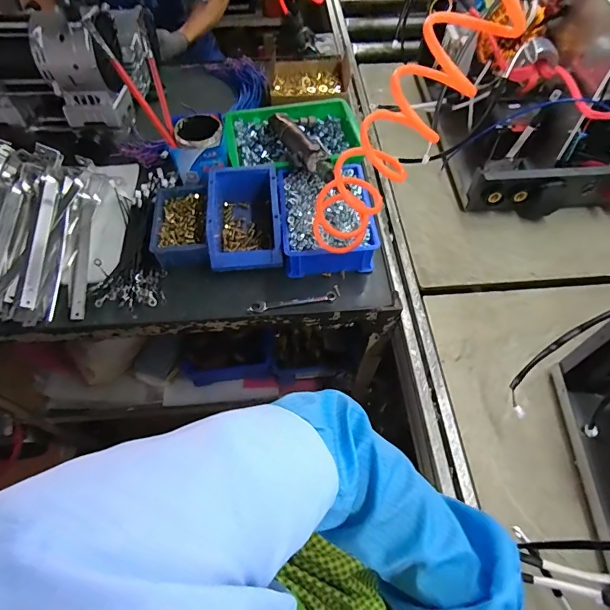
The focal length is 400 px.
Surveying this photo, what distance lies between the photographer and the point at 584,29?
69.1 cm

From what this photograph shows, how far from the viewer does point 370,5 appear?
129.0cm

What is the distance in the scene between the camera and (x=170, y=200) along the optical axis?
27.51 inches

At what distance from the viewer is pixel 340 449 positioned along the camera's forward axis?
32.0 cm

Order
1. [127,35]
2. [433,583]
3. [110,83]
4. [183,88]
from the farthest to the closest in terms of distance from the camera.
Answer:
1. [183,88]
2. [127,35]
3. [110,83]
4. [433,583]

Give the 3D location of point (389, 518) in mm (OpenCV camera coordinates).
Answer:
(66, 166, 310)

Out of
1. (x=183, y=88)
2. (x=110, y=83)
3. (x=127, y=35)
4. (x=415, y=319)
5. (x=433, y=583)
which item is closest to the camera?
(x=433, y=583)

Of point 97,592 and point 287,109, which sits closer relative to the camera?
point 97,592

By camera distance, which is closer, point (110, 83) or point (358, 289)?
point (358, 289)

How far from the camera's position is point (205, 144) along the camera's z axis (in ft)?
2.238

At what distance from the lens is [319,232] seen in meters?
0.605

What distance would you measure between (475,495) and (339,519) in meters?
0.262

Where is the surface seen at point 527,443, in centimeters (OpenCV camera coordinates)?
(29.3, 18.2, 52.5)

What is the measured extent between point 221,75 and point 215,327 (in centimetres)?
71.5

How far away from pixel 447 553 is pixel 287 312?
1.268 feet

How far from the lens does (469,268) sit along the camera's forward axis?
2.223 feet

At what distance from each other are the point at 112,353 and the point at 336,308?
0.596 metres

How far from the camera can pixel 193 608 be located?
156 mm

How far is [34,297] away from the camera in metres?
0.612

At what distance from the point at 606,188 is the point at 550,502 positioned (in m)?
0.543

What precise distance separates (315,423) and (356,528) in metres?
0.090

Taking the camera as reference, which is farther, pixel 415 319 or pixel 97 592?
pixel 415 319

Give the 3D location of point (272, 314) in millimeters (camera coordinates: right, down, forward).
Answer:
(-50, 15, 616)
